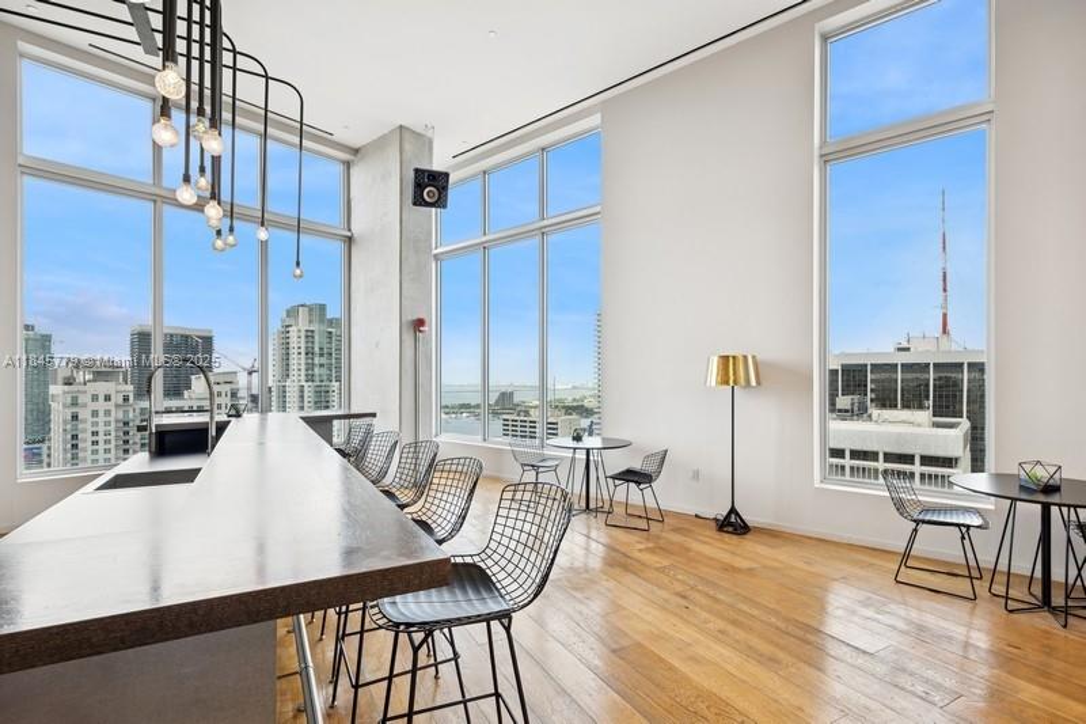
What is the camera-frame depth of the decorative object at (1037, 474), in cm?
314.0
